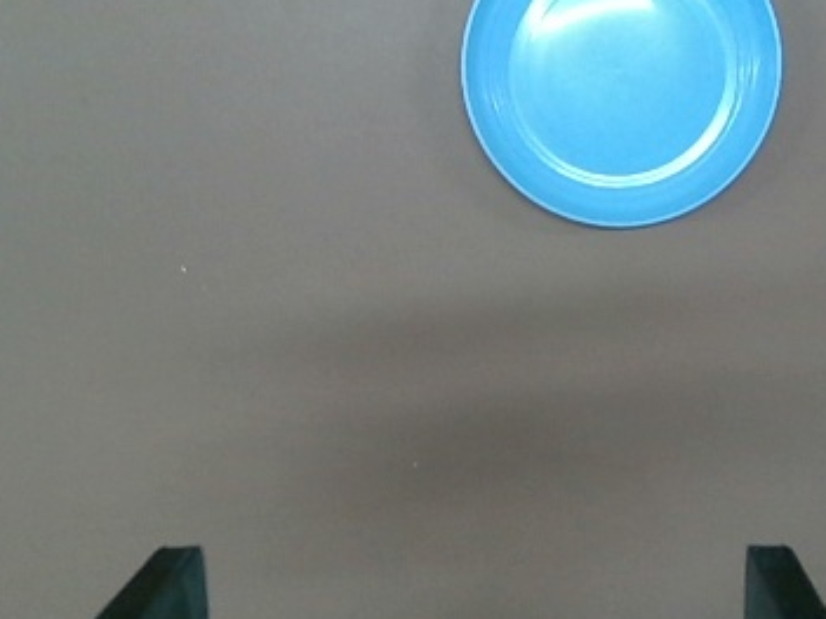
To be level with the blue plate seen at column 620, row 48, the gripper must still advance 42.4 centimetres.
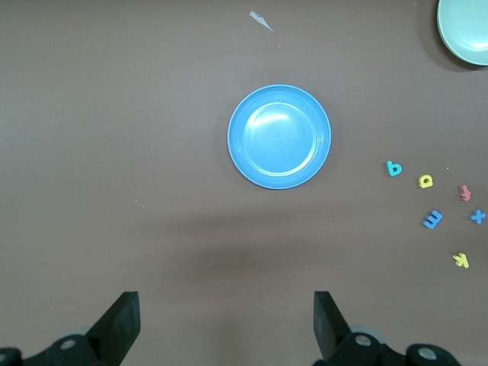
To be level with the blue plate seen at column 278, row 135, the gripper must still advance 42.6 centimetres.
